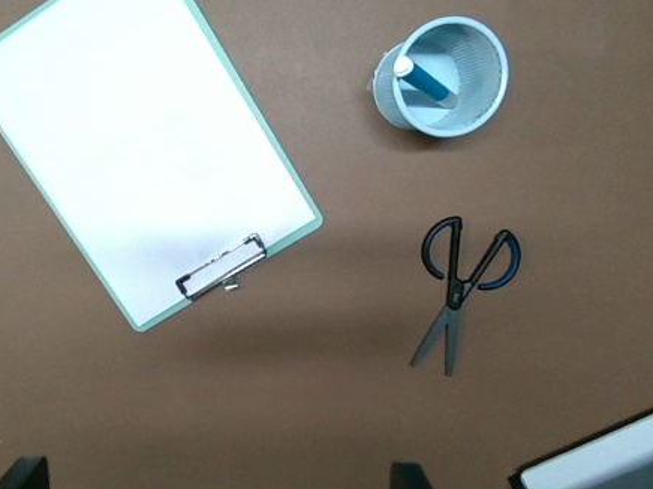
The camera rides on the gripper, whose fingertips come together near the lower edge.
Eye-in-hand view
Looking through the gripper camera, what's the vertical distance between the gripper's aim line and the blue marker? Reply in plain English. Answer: You need 17.7 centimetres up.
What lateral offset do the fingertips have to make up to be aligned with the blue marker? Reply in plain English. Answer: 12.4 centimetres right, roughly.
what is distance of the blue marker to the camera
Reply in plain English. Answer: It's about 44.4 centimetres away.
